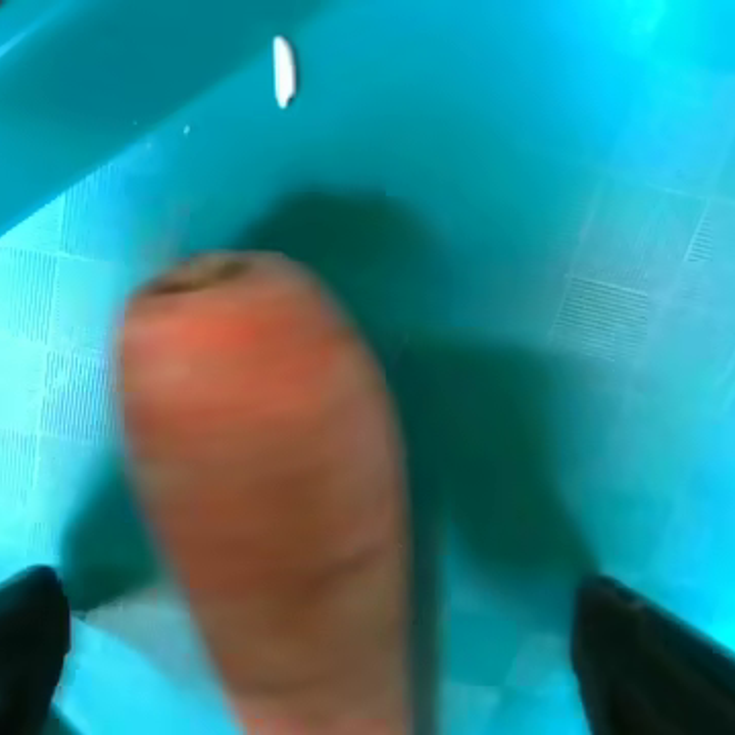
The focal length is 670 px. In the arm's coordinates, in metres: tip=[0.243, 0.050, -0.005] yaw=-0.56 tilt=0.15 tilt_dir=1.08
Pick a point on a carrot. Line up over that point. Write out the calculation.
Carrot: pixel (270, 491)
Where the gripper would land: (315, 589)
Error right in the image ≈ -0.005 m
Error up in the image ≈ 0.026 m
Image right, in the arm's axes = (cos(yaw), sin(yaw)) = (cos(-0.56), sin(-0.56)) = (0.847, -0.531)
Image up, in the arm's axes = (-sin(yaw), cos(yaw)) = (0.531, 0.847)
Move = error right * image right + error up * image up = -0.005 * (0.847, -0.531) + 0.026 * (0.531, 0.847) = (0.010, 0.025) m
Goal = tip + move = (0.243, 0.050) + (0.010, 0.025) = (0.253, 0.075) m
Distance to move = sqrt(0.010^2 + 0.025^2) = 0.027 m
Already lined up (within 0.02 m)? 0.027 >= 0.02, so no
